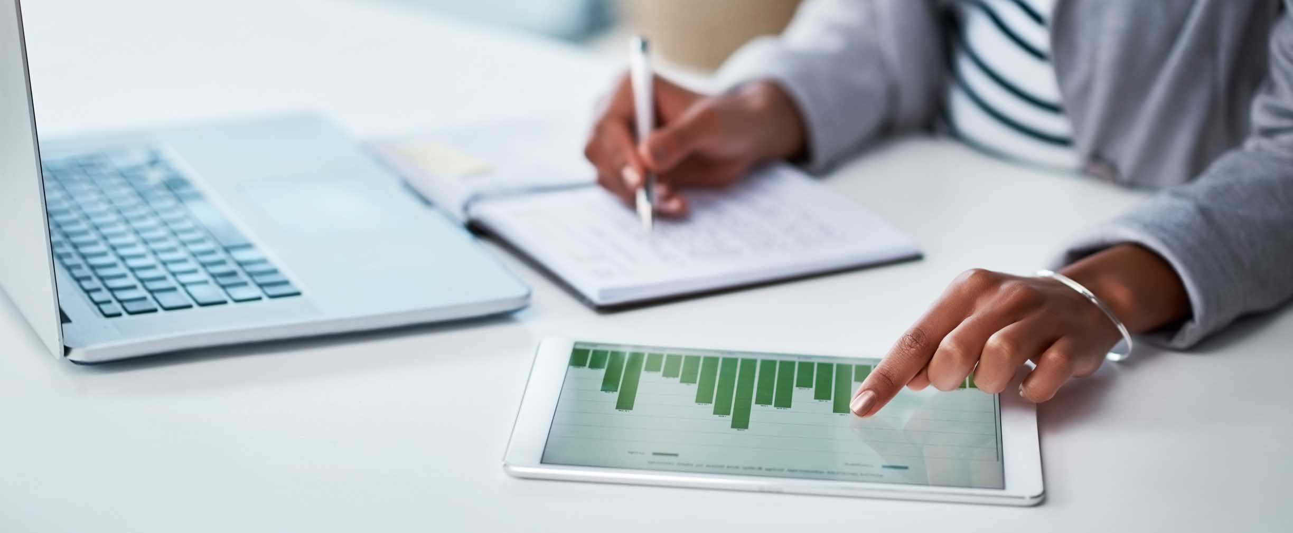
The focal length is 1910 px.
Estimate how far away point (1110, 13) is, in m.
1.006
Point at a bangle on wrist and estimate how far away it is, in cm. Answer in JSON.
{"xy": [1090, 296], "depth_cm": 83.6}
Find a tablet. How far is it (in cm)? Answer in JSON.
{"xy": [763, 427], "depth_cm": 77.9}
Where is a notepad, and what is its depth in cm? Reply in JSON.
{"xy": [684, 247], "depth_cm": 93.7}
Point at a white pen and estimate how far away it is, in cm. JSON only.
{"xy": [644, 120], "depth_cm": 101.7}
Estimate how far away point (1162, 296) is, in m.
0.851
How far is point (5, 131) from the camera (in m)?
0.804
